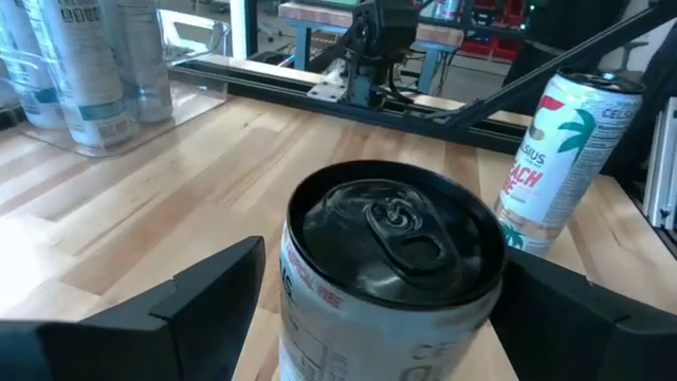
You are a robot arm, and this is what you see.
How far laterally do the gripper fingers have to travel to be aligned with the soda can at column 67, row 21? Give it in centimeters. left 25.8 cm
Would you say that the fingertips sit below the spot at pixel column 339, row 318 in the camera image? no
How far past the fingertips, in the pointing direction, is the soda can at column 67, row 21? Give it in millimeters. 243 mm
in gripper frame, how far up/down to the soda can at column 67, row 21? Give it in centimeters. up 9.7 cm
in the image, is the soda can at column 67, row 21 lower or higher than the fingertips higher
